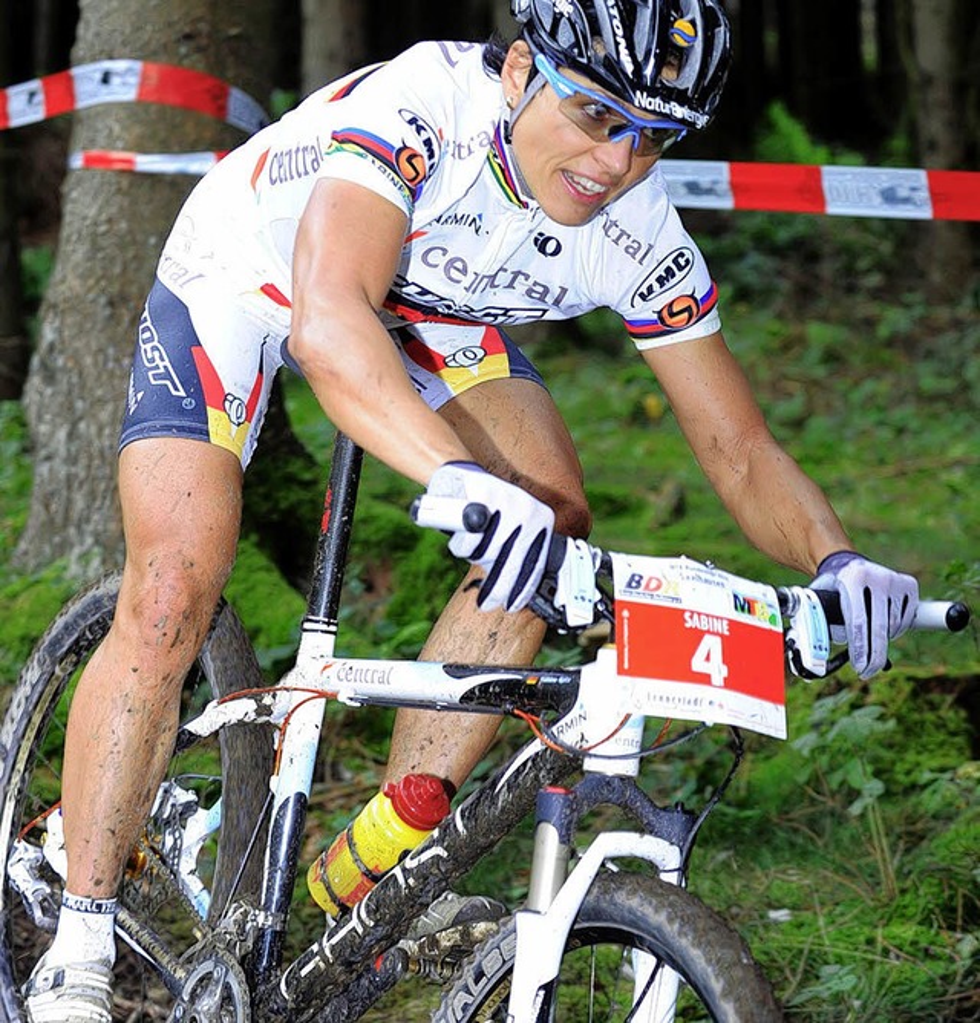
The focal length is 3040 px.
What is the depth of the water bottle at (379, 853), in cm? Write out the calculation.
Opposite edges: (444, 779), (317, 906)
Physical span ≈ 34.1 cm
Span in pixels = √((444 - 317)² + (906 - 779)²) = 180 px
Distance from the camera = focal length · physical span / span in pixels = 3040 · 34.1 / 180 = 575.9 cm
